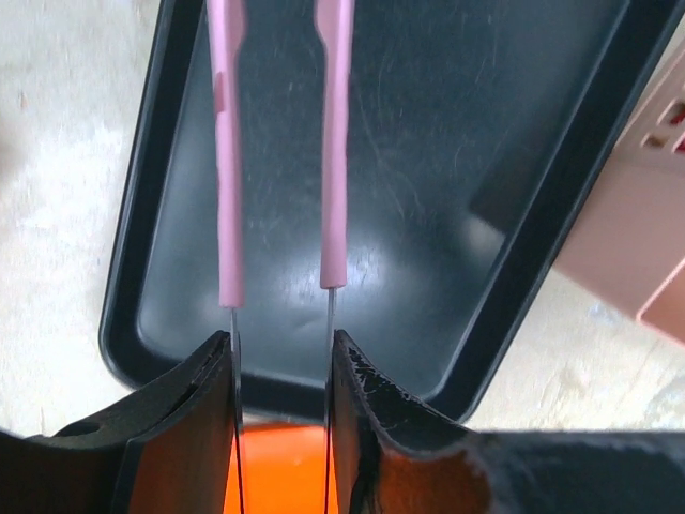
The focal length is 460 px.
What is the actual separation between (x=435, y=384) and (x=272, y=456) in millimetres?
126

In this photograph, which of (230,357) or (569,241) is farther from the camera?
(569,241)

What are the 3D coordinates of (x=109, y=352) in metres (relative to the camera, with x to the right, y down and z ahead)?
(-0.132, 0.054, 0.249)

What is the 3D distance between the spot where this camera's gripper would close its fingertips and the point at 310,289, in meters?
0.137

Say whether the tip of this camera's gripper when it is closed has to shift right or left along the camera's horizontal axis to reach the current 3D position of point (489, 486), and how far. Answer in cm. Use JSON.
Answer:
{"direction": "right", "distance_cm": 3.0}

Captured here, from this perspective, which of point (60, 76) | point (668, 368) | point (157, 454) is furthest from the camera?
point (668, 368)

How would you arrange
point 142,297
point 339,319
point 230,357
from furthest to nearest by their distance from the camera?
point 339,319 → point 142,297 → point 230,357

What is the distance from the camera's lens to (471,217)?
0.286 meters

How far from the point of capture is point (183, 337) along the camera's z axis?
280 mm

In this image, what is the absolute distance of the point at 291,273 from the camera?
0.278 m

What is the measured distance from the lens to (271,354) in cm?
29.5

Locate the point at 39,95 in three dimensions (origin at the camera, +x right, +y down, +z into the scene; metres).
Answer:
(-0.153, -0.081, 0.219)

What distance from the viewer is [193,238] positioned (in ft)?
0.849

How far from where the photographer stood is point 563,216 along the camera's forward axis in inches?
10.73

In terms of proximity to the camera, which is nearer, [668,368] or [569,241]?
[569,241]

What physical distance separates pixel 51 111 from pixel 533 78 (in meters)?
0.258

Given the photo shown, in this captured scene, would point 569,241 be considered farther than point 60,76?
Yes

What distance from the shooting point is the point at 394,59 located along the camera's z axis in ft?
0.805

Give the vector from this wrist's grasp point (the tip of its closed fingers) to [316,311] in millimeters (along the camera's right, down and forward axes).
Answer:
(2, 8, 143)

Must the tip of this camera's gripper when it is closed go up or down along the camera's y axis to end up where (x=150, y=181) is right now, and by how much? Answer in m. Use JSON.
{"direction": "up", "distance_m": 0.066}

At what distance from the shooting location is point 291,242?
27.1cm

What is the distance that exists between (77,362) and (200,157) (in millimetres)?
152

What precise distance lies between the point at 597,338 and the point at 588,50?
19.3 cm

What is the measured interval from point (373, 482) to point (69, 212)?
0.802ft

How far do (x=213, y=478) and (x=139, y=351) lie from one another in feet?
0.641

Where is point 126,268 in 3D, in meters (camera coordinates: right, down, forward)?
(-0.116, 0.006, 0.239)

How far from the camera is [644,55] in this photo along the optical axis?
248mm
